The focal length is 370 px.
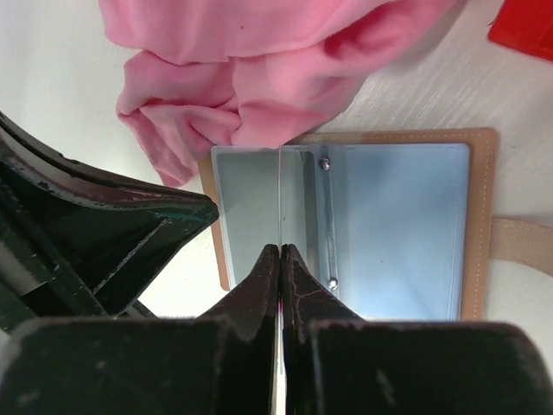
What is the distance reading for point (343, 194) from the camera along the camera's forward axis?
0.653 feet

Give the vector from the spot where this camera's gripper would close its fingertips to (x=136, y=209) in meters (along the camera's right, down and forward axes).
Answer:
(-0.064, -0.016, 0.018)

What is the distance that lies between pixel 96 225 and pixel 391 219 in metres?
0.14

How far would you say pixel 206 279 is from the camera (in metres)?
0.27

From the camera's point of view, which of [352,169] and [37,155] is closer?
[37,155]

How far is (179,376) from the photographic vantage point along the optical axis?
0.102 feet

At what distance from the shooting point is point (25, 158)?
12.1 cm

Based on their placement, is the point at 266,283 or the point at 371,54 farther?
the point at 371,54

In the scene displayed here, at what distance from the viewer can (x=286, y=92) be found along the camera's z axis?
0.526 ft

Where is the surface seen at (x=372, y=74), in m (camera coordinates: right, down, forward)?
(0.045, -0.062, 0.173)

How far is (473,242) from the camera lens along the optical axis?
0.586ft

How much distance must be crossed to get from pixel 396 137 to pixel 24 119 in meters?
0.28

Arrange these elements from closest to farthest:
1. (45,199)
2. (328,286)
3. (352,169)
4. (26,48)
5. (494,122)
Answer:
(45,199)
(494,122)
(352,169)
(328,286)
(26,48)

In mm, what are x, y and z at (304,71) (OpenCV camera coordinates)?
(11, -54, 148)

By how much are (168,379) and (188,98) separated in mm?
192

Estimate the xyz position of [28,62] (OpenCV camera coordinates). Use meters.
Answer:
(-0.180, -0.105, 0.272)

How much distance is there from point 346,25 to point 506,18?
0.05 metres

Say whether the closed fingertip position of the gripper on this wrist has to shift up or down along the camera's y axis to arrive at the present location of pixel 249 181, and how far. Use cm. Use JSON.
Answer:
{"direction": "up", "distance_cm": 3.2}

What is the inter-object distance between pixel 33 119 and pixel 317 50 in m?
0.25

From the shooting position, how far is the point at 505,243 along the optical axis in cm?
17.3

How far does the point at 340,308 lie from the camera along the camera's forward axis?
82 mm

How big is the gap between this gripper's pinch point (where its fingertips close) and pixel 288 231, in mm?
65

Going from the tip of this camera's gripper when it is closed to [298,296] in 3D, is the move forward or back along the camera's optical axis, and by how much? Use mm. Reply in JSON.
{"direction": "back", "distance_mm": 59}

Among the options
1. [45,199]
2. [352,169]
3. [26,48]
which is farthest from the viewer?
[26,48]

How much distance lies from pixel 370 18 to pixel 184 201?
119mm

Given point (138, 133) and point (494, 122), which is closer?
point (494, 122)

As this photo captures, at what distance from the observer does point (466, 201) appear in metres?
0.17
